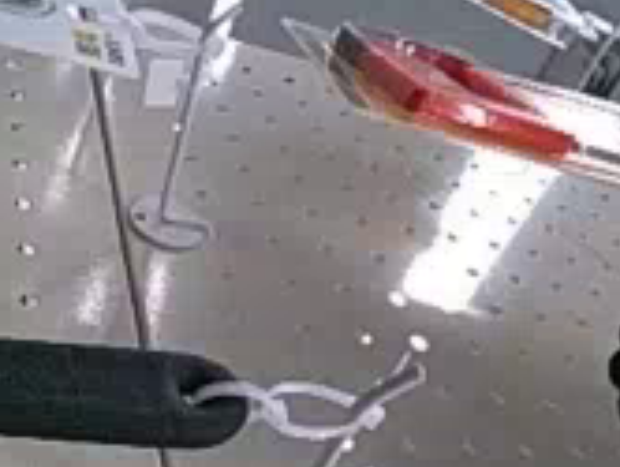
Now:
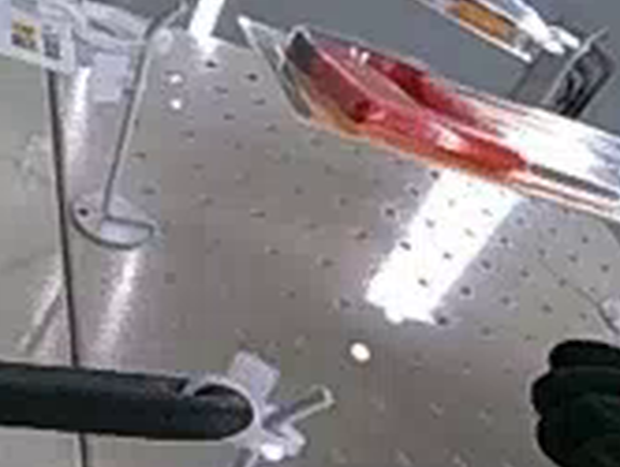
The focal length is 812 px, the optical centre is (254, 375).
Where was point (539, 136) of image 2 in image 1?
[588, 119]
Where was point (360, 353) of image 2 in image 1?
[419, 343]
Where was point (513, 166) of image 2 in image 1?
[567, 148]
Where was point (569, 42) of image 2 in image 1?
[602, 28]
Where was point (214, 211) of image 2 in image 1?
[264, 211]
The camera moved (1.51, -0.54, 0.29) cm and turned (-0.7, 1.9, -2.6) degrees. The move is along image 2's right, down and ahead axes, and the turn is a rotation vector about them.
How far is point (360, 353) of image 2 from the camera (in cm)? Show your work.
In image 1: (419, 343)
Lens distortion: small
Without the rotation = (419, 343) rotated by (0.7, -1.9, 2.6) degrees = (393, 340)
Disparity in x = 393 − 360 = 33 px
Pixels from centre = 393 − 254 = 139 px
Depth = (focal length × move right − pixels from centre × move ahead) ÷ disparity = (812 × 1.51 − 139 × 0.29) ÷ 33 = (1226.12 − 40.31) ÷ 33 = 1185.81 ÷ 33 = 35.9 cm
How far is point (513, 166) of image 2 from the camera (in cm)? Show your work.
In image 1: (567, 148)
Lens distortion: small
Without the rotation = (567, 148) rotated by (0.7, -1.9, 2.6) degrees = (548, 154)
Disparity in x = 548 − 513 = 35 px
Pixels from centre = 548 − 254 = 294 px
Depth = (focal length × move right − pixels from centre × move ahead) ÷ disparity = (812 × 1.51 − 294 × 0.29) ÷ 35 = (1226.12 − 85.26) ÷ 35 = 1140.86 ÷ 35 = 32.6 cm
